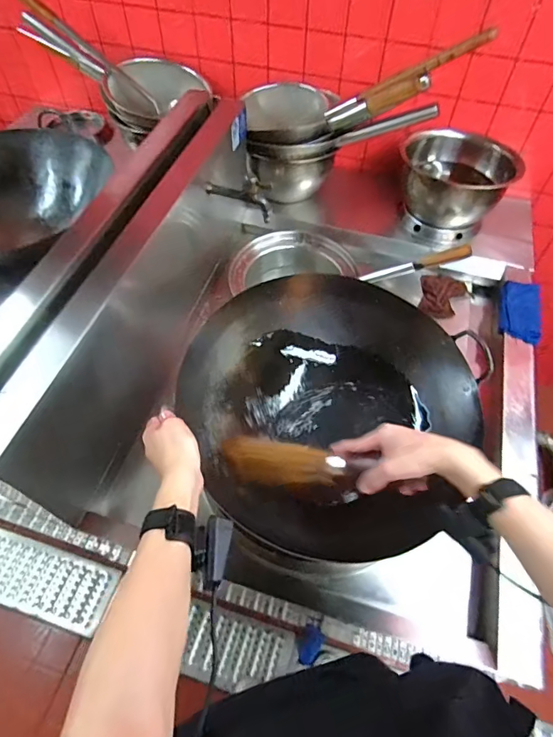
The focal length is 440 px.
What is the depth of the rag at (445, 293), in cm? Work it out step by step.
Endpoints: (422, 292), (467, 292)
Actual size ≈ 11.4 cm
Apparent size = 467 - 422 = 45 px
Depth = focal length · actual size / apparent size = 440 · 11.4 / 45 = 111.5 cm
